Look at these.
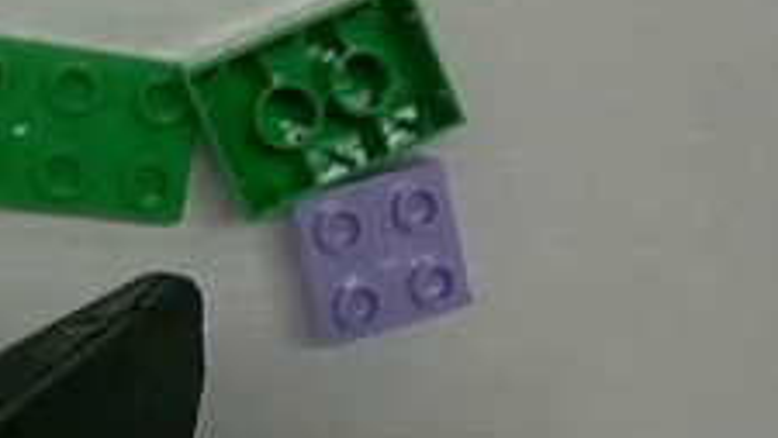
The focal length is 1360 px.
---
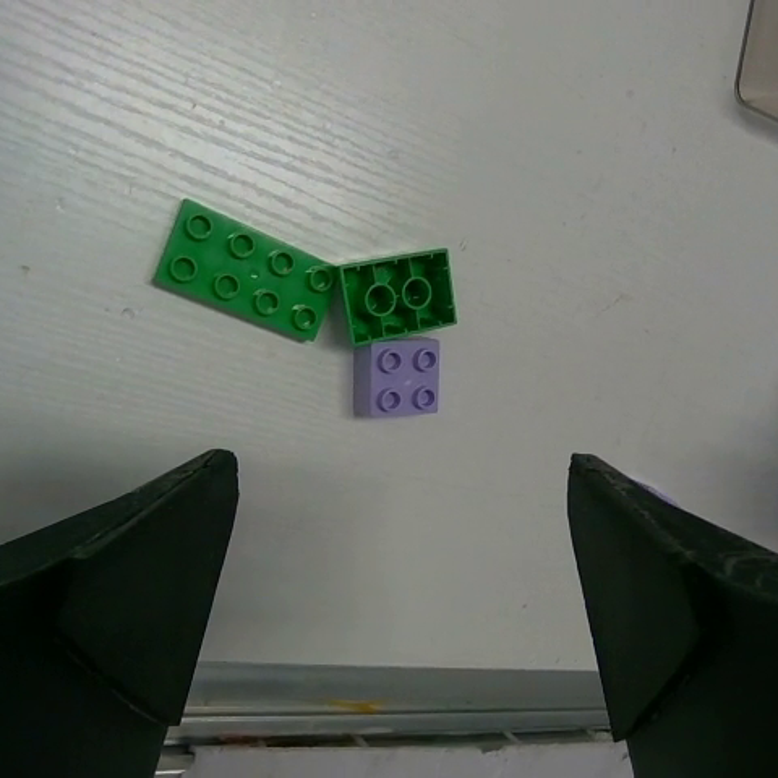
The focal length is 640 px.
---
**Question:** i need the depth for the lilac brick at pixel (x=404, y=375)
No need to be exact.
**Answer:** 26 centimetres.

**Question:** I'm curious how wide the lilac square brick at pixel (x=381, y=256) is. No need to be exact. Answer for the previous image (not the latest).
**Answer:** 3 centimetres.

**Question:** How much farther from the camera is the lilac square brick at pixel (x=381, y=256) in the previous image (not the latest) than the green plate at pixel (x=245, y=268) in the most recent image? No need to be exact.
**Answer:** 4 centimetres.

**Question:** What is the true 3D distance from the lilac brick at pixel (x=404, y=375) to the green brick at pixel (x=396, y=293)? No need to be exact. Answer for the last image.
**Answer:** 3 centimetres.

